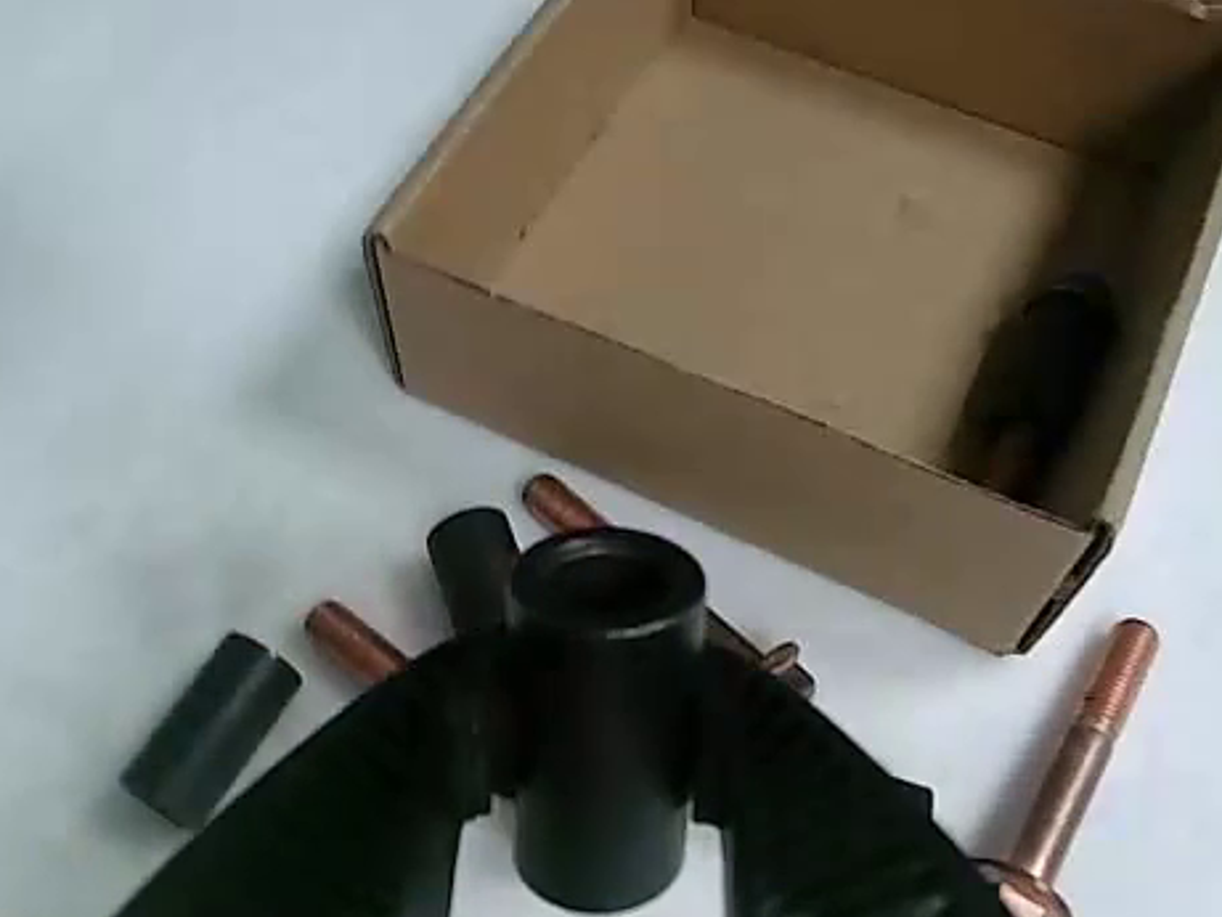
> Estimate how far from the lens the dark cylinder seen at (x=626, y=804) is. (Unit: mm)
I'd say 127 mm.
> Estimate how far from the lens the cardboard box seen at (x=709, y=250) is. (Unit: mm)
I'd say 302 mm.
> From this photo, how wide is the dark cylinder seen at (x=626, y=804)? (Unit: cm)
1.9 cm or so.
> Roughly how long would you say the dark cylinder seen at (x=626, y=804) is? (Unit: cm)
4.3 cm or so.
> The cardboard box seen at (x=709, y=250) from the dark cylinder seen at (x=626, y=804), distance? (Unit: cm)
approx 20.0 cm
